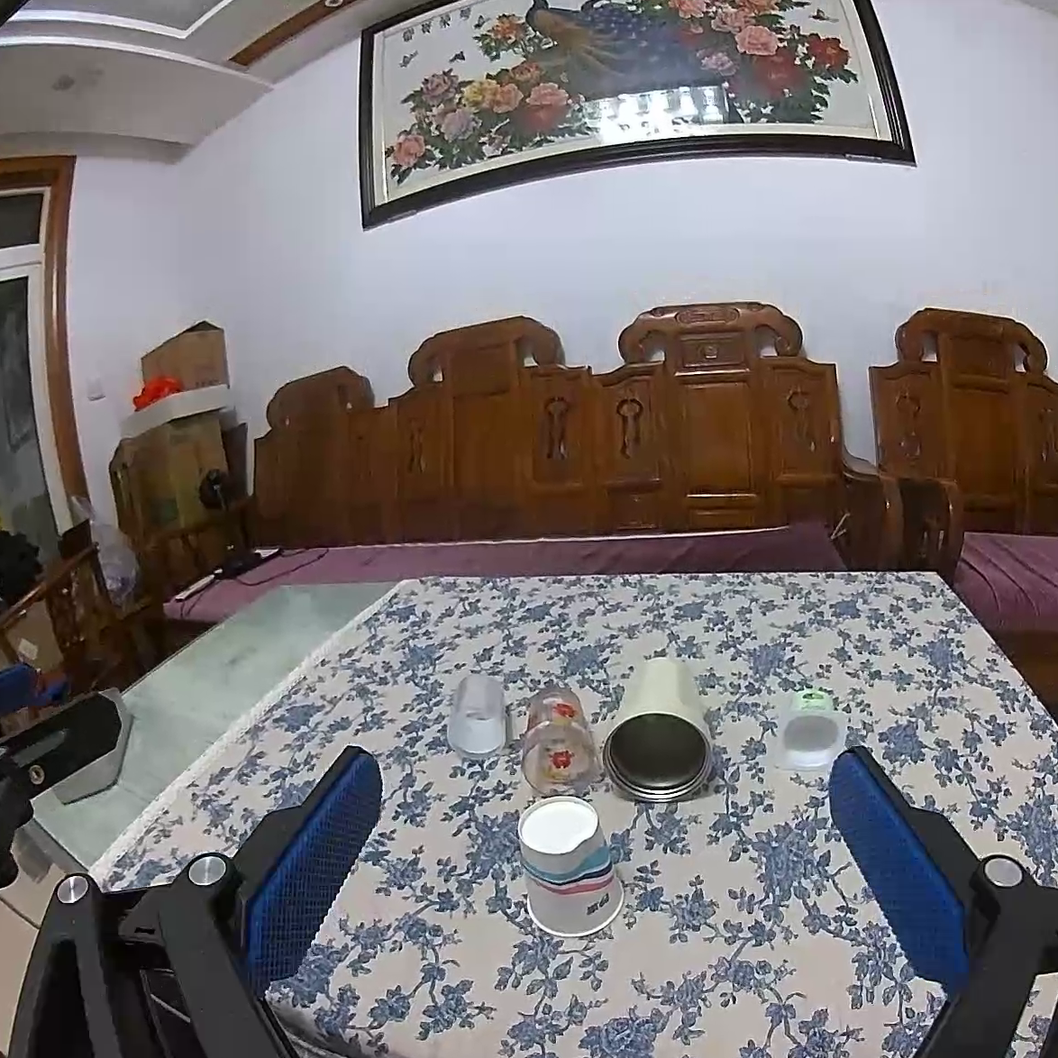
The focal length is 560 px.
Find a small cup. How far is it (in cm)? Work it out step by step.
Pixel: (480, 714)
Endpoints: (450, 715), (506, 715)
Apparent size = 506 - 450 = 56 px
Actual size: about 5.7 cm
Distance = focal length * actual size / apparent size = 560 * 5.7 / 56 = 57.0 cm
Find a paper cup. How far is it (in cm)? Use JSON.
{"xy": [575, 892], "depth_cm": 32.7}
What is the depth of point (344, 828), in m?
0.092
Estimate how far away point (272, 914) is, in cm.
6.3
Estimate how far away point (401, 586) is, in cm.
101.8
